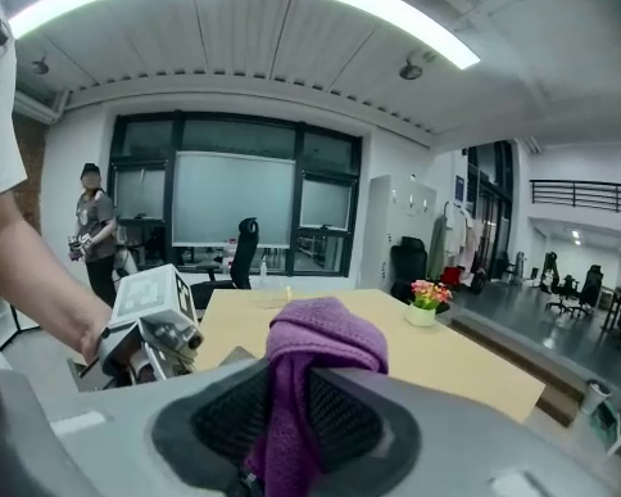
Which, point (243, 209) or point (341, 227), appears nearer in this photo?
point (243, 209)

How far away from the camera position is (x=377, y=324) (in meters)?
0.739

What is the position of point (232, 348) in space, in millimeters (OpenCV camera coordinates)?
(-214, 280, 475)

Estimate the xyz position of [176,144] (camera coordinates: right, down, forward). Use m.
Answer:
(-1.647, -1.363, 2.005)

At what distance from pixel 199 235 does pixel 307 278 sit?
1578 millimetres

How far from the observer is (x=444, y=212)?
2.932 meters

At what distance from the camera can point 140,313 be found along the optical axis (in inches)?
5.08

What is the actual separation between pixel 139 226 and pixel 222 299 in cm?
218.7

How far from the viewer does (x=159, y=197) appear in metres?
2.017

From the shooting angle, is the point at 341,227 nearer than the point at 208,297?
No

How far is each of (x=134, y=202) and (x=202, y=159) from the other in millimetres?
1045

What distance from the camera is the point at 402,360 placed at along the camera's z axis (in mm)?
512

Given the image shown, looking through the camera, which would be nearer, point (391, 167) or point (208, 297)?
point (208, 297)

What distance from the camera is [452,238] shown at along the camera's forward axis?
2.856 m

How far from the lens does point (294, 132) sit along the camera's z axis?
253.3cm

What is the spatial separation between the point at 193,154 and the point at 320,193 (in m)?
1.763

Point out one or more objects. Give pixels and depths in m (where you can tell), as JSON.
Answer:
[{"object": "person", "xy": [93, 240]}, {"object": "cloth", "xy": [322, 328], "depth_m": 0.096}]

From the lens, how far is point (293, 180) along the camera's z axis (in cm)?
258.3
